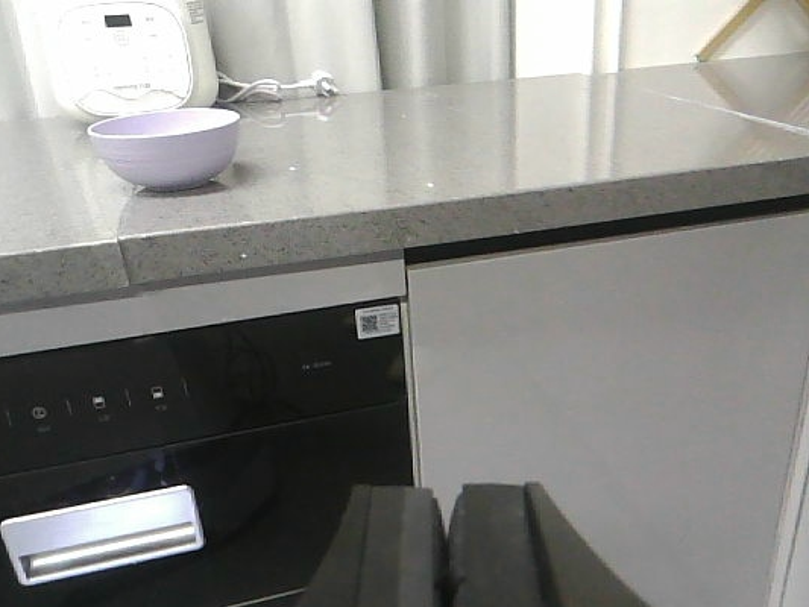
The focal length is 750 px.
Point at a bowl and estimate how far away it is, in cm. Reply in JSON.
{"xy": [170, 150], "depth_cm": 66.1}
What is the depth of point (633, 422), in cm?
83.3
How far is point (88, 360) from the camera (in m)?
0.639
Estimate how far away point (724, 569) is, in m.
0.979
